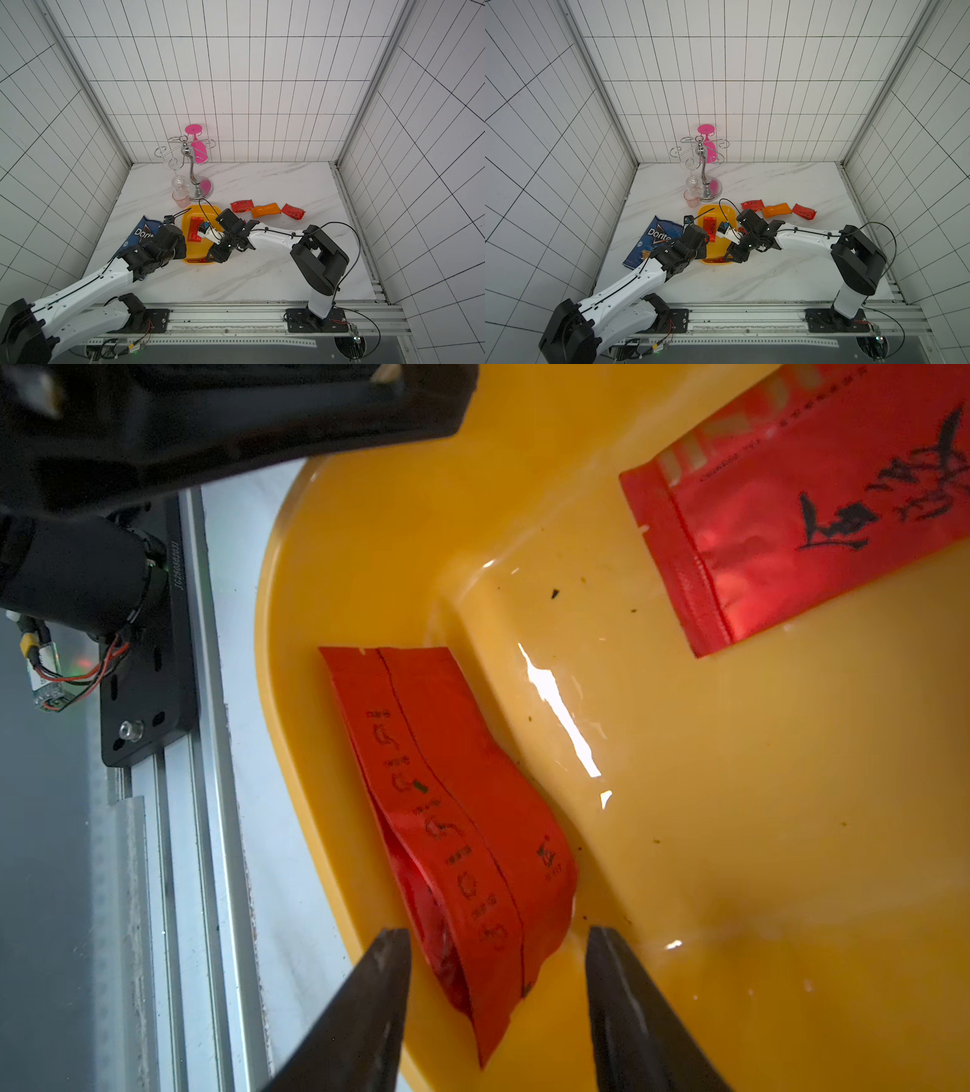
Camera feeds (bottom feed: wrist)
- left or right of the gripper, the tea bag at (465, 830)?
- Left, as far as I can tell.
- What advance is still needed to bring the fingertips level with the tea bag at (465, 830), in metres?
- Roughly 0.03 metres.
